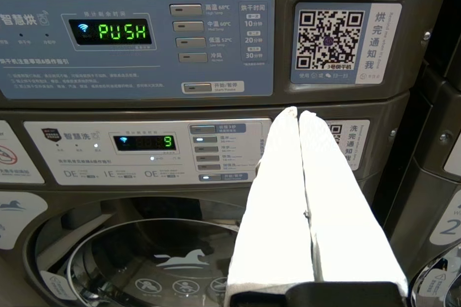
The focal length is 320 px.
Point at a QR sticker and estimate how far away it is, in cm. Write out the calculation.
Location: (330, 28)
Endpoints: (297, 39), (358, 40)
Size in the image = √((358 − 297)² + (40 − 39)²) = 61 px
True size ≈ 6.2 cm
Distance = focal length × true size / size in the image = 320 × 6.2 / 61 = 32.5 cm
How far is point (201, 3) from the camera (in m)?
0.283
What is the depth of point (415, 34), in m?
0.332
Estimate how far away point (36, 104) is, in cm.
35.3
